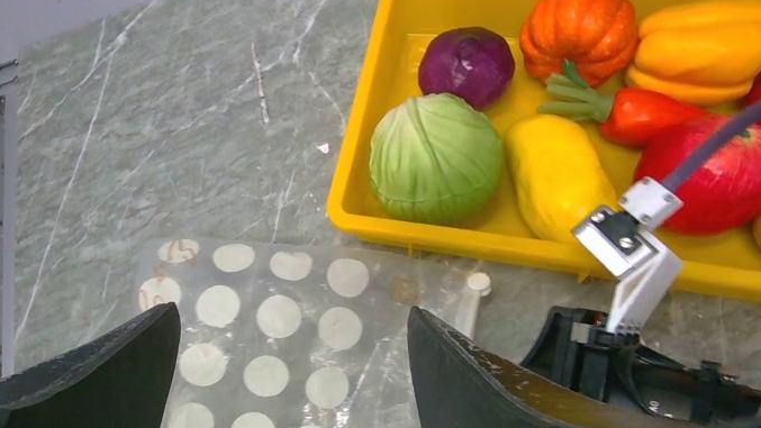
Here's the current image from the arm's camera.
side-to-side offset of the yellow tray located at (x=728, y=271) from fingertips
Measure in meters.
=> right 0.25 m
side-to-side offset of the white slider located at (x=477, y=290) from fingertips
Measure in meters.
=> right 0.13 m
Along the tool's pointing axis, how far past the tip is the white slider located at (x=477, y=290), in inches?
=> approx. 5 in
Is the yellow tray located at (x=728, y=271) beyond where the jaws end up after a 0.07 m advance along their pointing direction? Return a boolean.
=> true
